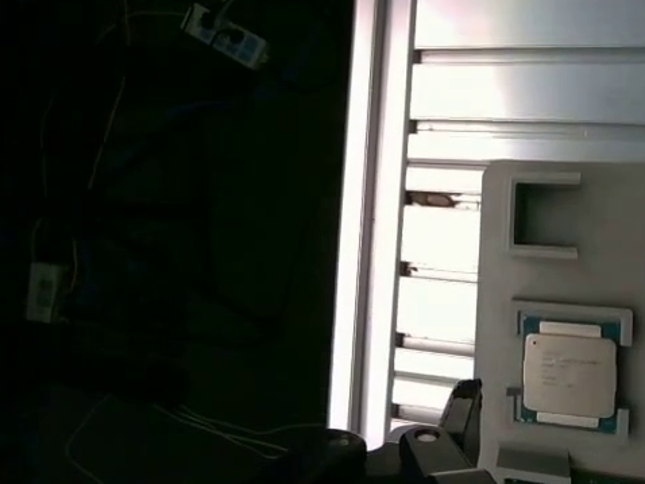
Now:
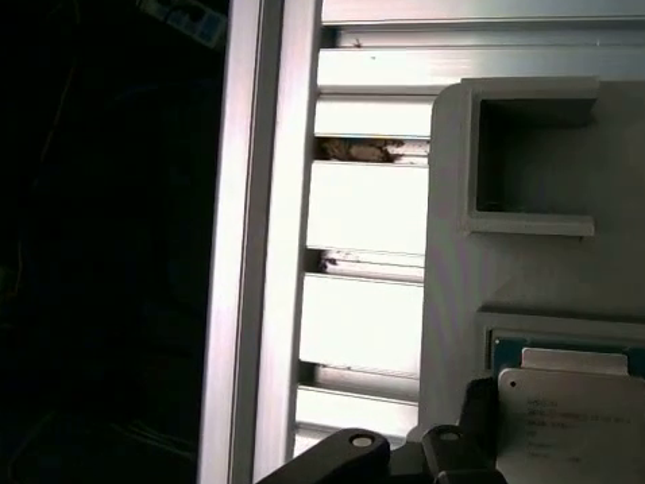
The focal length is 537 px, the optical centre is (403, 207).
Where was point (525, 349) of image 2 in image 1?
[541, 322]
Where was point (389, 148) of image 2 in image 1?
[452, 197]
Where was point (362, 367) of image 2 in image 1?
[434, 337]
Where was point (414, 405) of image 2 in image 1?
[471, 359]
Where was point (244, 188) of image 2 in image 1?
[359, 223]
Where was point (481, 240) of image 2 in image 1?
[515, 260]
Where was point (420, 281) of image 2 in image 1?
[474, 282]
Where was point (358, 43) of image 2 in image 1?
[431, 128]
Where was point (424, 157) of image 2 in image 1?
[475, 203]
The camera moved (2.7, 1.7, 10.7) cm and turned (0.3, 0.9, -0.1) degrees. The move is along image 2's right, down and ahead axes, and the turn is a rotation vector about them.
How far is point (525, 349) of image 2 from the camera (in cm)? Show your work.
In image 1: (541, 322)
Lens distortion: small
Corrected for the turn = (541, 322) rotated by (-0.3, -0.9, 0.1) degrees = (532, 325)
Parallax in y = 325 - 349 = -24 px
Pixels from centre = 325 - 207 = 118 px
Depth = (focal length × move down - pixels from centre × move ahead) / parallax = (537 × 1.7 - 118 × 10.7) / (-24) = (912.9 - 1262.6) / (-24) = -349.7 / (-24) = 14.6 cm
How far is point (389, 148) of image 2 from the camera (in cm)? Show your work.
In image 1: (452, 197)
Lens distortion: small
Corrected for the turn = (452, 197) rotated by (-0.3, -0.9, 0.1) degrees = (444, 200)
Parallax in x = 444 - 389 = 55 px
Pixels from centre = 444 - 403 = 41 px
Depth = (focal length × move right - pixels from centre × move ahead) / parallax = (537 × 2.7 - 41 × 10.7) / 55 = (1449.9 - 438.7) / 55 = 1011.2 / 55 = 18.4 cm
